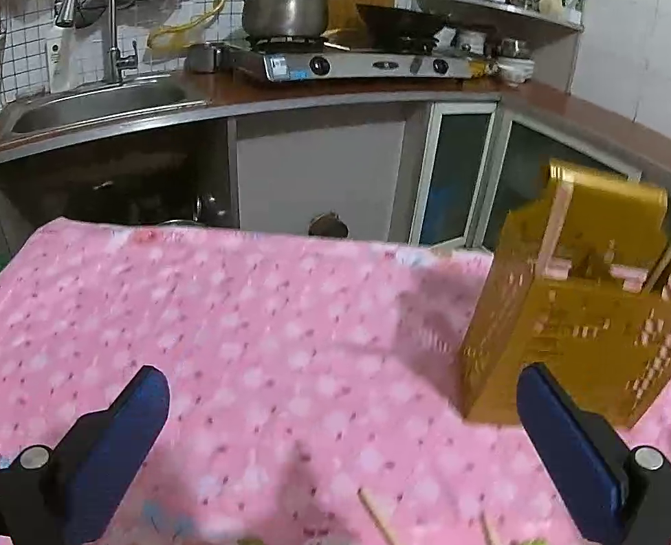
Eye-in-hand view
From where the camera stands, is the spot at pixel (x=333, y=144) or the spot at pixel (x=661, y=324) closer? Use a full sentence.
Of the spot at pixel (x=333, y=144) and the spot at pixel (x=661, y=324), nearest the camera position is the spot at pixel (x=661, y=324).

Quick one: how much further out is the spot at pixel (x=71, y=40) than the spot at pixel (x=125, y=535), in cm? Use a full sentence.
Depth-wise, the spot at pixel (x=71, y=40) exceeds the spot at pixel (x=125, y=535) by 77.0 centimetres.

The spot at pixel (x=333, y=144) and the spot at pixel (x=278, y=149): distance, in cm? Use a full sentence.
The spot at pixel (x=333, y=144) and the spot at pixel (x=278, y=149) sit about 16.3 centimetres from each other.

